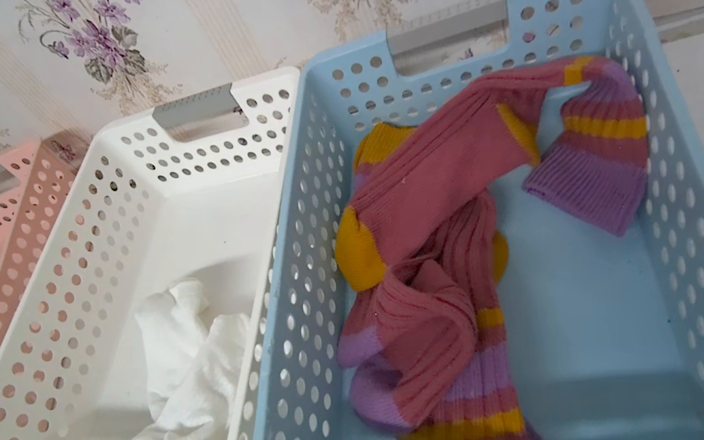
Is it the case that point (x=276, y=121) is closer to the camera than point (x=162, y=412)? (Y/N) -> N
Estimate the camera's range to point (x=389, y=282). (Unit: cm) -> 24.2 cm
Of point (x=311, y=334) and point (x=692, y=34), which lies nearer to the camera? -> point (x=311, y=334)
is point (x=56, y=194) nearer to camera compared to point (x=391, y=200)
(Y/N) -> N
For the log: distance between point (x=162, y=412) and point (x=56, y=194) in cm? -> 26.7 cm
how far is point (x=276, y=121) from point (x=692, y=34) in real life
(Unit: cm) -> 31.6 cm
